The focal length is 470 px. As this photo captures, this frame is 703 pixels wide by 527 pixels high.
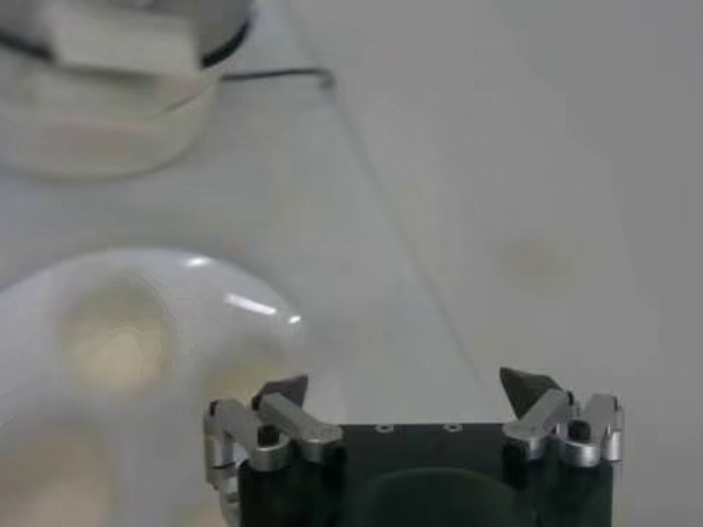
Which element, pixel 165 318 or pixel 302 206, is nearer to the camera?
pixel 165 318

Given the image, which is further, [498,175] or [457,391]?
[457,391]

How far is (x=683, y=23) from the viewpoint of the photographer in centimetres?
35.4

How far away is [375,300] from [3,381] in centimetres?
35.7

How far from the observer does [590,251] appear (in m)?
0.449

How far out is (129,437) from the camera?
1.226 ft

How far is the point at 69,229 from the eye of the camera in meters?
0.429

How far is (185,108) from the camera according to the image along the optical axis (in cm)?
42.7

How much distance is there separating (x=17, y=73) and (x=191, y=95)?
0.127m

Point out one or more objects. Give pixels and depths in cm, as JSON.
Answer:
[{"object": "plate", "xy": [9, 358], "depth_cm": 35.3}]

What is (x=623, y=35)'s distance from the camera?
1.266 ft

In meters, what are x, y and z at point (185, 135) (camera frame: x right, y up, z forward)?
(-0.162, 0.125, 0.476)

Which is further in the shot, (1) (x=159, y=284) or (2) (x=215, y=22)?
(1) (x=159, y=284)

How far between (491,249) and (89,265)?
399 mm

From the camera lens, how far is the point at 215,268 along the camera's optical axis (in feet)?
1.540

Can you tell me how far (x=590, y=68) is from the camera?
411 millimetres

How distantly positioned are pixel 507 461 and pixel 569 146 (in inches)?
15.02

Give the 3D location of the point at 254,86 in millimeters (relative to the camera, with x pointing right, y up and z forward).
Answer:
(-127, 233, 636)
